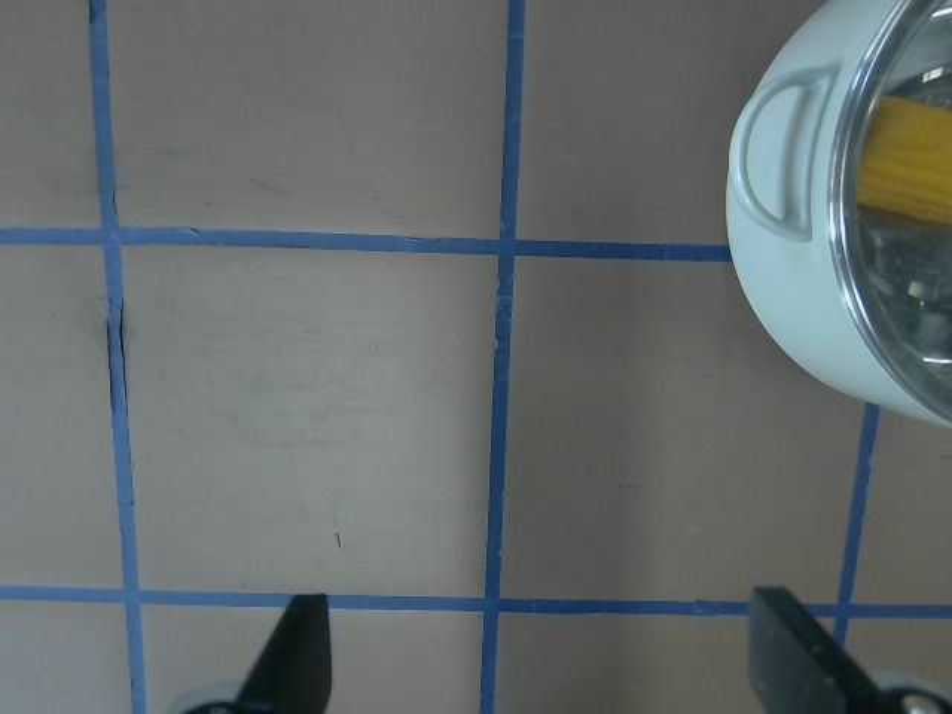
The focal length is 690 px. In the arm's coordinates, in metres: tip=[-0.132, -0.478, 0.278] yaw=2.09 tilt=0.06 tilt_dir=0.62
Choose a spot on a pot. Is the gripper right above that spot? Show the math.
Pot: at (848, 283)
Spot straight below the gripper: (496, 375)
Error right in the picture ≈ 0.147 m
Error up in the picture ≈ 0.064 m
Picture right, in the arm's axes = (cos(yaw), sin(yaw)) = (cos(2.09), sin(2.09)) = (-0.496, 0.868)
Picture up, in the arm's axes = (-sin(yaw), cos(yaw)) = (-0.868, -0.496)
Move = error right * picture right + error up * picture up = 0.147 * (-0.496, 0.868) + 0.064 * (-0.868, -0.496) = (-0.128, 0.096) m
New position = tip + move = (-0.132, -0.478) + (-0.128, 0.096) = (-0.260, -0.382) m
Distance to move = sqrt((-0.128)^2 + 0.096^2) = 0.160 m
Lined up (within 0.02 m)? 0.160 >= 0.02, so no
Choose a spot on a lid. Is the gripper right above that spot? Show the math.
Lid: at (890, 186)
Spot straight below the gripper: (496, 375)
Error right in the picture ≈ 0.191 m
Error up in the picture ≈ 0.108 m
Picture right, in the arm's axes = (cos(yaw), sin(yaw)) = (cos(2.09), sin(2.09)) = (-0.496, 0.868)
Picture up, in the arm's axes = (-sin(yaw), cos(yaw)) = (-0.868, -0.496)
Move = error right * picture right + error up * picture up = 0.191 * (-0.496, 0.868) + 0.108 * (-0.868, -0.496) = (-0.188, 0.112) m
New position = tip + move = (-0.132, -0.478) + (-0.188, 0.112) = (-0.320, -0.366) m
Distance to move = sqrt((-0.188)^2 + 0.112^2) = 0.219 m
Lined up (within 0.02 m)? 0.219 >= 0.02, so no
